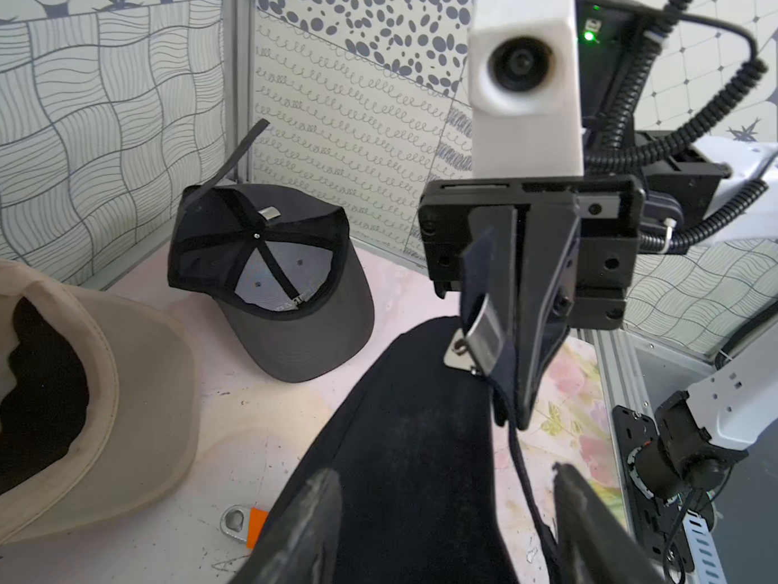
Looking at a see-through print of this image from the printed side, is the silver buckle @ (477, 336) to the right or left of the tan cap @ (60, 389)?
Right
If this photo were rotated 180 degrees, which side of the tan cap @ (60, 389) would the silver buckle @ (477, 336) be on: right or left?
Left
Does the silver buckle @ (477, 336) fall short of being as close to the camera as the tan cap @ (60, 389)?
No
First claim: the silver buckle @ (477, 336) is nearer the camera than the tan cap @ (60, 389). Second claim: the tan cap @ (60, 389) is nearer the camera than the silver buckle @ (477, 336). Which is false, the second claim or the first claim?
The second claim
